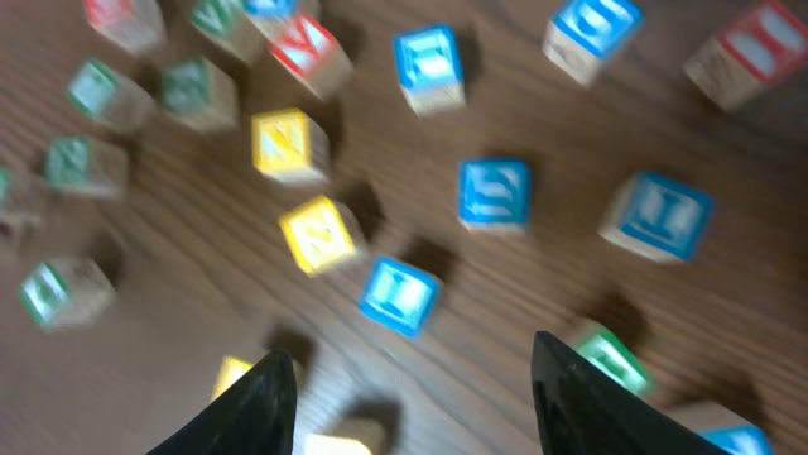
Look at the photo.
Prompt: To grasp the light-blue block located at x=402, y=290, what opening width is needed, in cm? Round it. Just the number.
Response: 3

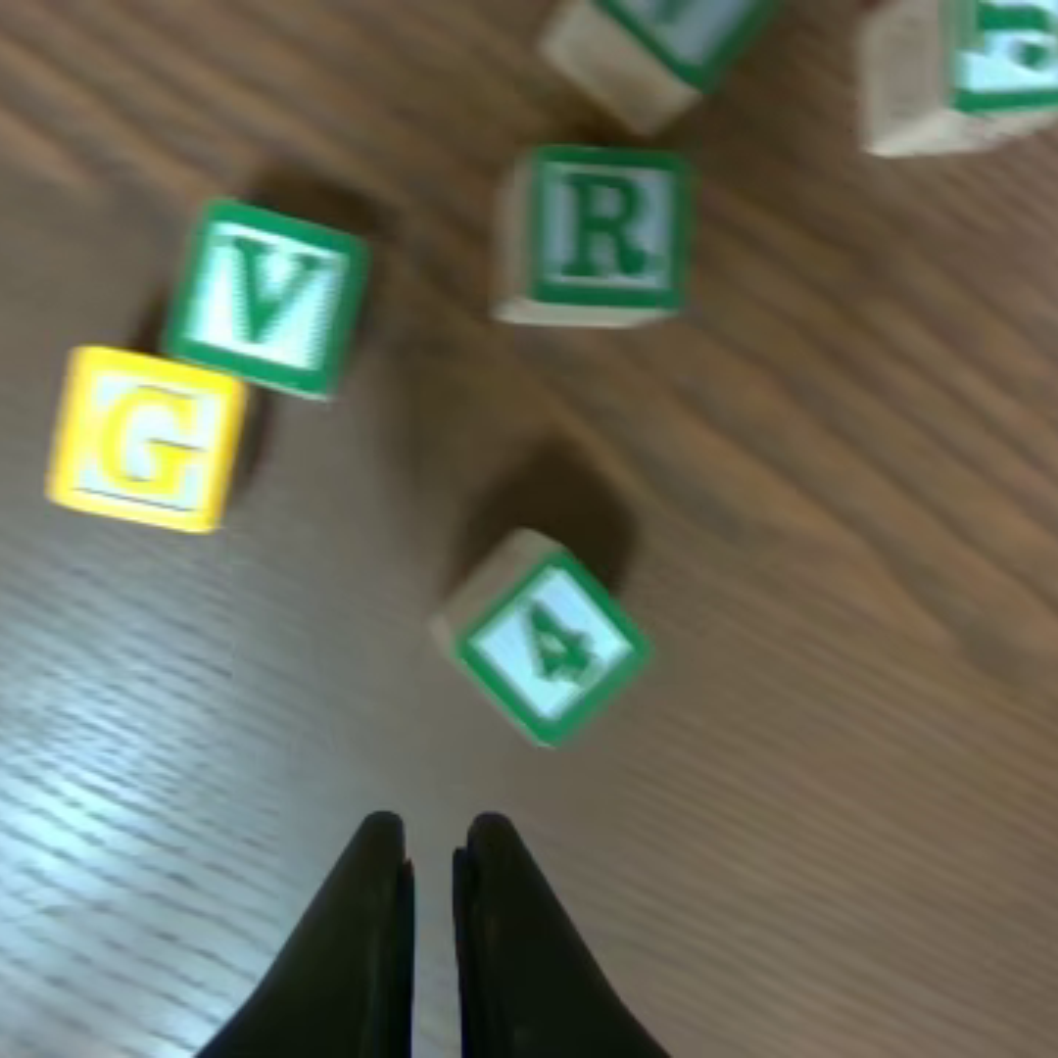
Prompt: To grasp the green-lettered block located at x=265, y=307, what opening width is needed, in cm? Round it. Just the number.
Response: 3

